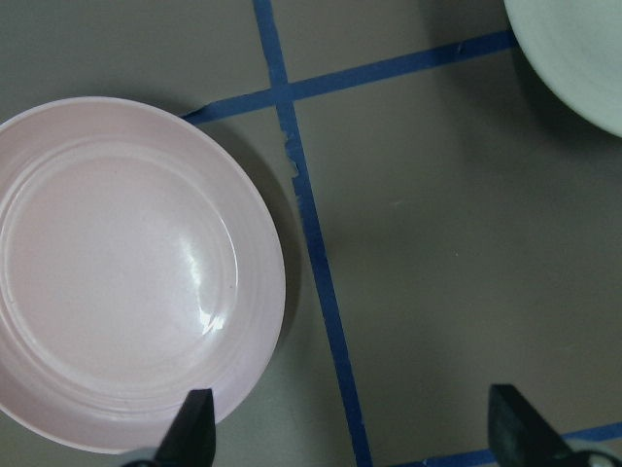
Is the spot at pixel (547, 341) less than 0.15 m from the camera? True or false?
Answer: false
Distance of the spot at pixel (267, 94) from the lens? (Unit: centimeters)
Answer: roughly 25.3 cm
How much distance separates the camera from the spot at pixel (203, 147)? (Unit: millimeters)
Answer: roughly 246 mm
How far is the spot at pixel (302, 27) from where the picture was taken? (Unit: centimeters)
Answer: roughly 24.7 cm
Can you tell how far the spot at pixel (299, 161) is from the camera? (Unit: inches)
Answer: roughly 10.1 in
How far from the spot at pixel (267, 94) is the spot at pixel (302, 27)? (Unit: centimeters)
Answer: roughly 4.1 cm
